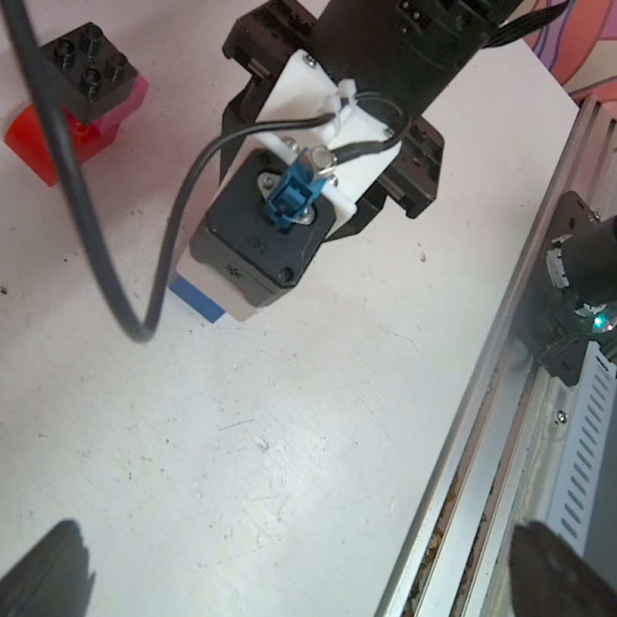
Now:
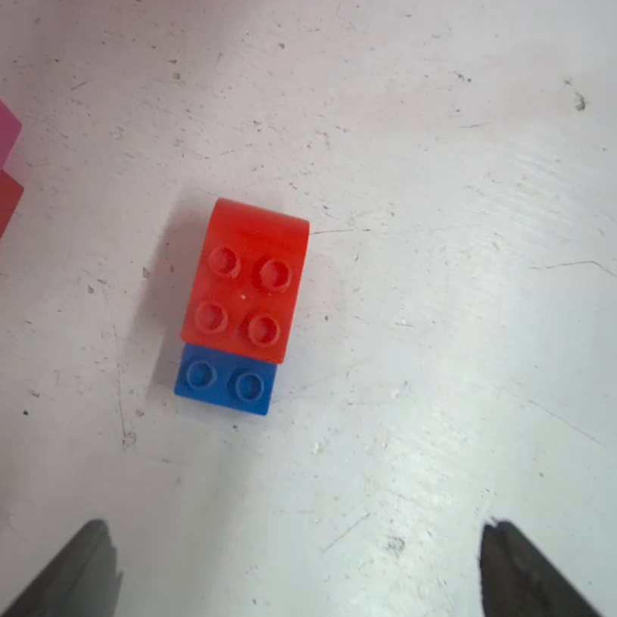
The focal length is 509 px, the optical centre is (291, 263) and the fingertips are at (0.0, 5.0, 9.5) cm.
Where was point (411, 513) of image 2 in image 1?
[277, 431]
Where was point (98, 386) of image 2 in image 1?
[116, 267]
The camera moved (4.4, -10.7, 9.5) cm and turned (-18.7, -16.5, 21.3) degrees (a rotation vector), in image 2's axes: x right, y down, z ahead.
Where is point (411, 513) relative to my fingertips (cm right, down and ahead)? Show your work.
In image 1: (277, 431)
Lens distortion: small
Without the rotation = (277, 431) rotated by (18.7, 16.5, -21.3) degrees = (454, 232)
Disparity in y = 232 - 513 = -281 px
Pixels from centre = 232 - 263 = -31 px
Depth = (focal length * move down - pixels from centre * move ahead) / disparity = (509 * (-10.7) - (-31) * 9.5) / (-281) = (-5446.3 - (-294.5)) / (-281) = -5151.8 / (-281) = 18.3 cm
Right of the camera ≈ 4.4 cm
Down from the camera ≈ 8.5 cm
Offset = (right, down, depth) - fingertips = (4.4, 8.5, 18.3) - (0.0, 5.0, 9.5) = (4.4, 3.5, 8.8) cm
Between the fingers? no
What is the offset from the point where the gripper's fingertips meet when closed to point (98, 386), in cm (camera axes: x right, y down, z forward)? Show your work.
In image 1: (116, 267)
Lens distortion: small
Without the rotation = (116, 267) rotated by (18.7, 16.5, -21.3) degrees = (246, 139)
Disparity in y = 139 - 386 = -247 px
Pixels from centre = 139 - 263 = -124 px
Depth = (focal length * move down - pixels from centre * move ahead) / disparity = (509 * (-10.7) - (-124) * 9.5) / (-247) = (-5446.3 - (-1178)) / (-247) = -4268.3 / (-247) = 17.3 cm
Right of the camera ≈ -6.5 cm
Down from the camera ≈ 3.9 cm
Offset = (right, down, depth) - fingertips = (-6.5, 3.9, 17.3) - (0.0, 5.0, 9.5) = (-6.5, -1.1, 7.8) cm
Between the fingers? no
